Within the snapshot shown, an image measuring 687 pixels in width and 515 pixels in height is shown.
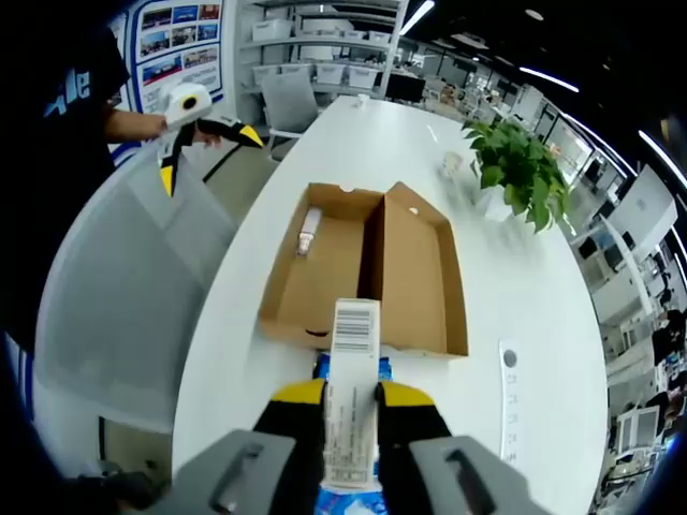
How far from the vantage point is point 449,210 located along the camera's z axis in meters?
0.58

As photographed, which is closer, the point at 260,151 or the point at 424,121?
the point at 424,121

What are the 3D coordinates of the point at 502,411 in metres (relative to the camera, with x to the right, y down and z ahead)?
(0.283, 0.259, 0.303)

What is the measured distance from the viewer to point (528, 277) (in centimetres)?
49.8

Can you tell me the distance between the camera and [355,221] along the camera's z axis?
48.5 cm

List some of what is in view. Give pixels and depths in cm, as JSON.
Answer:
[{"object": "box", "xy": [413, 268], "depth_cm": 37.4}, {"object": "plant", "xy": [515, 161], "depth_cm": 40.1}, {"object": "white barcode label", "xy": [354, 354], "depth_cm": 12.1}]

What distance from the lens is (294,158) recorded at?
62.2 centimetres

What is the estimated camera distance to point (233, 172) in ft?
5.82

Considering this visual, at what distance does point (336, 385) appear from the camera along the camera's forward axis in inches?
4.35

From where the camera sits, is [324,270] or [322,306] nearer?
[322,306]

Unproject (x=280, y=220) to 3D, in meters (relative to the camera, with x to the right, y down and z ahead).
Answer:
(-0.161, -0.121, 0.468)

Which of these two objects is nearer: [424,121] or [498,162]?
[498,162]

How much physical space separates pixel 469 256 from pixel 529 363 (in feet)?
0.97

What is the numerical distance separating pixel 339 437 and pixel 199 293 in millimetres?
393

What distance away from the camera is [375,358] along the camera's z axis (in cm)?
11.9

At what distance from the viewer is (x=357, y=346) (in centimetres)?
12.3

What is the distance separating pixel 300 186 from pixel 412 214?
0.973 feet
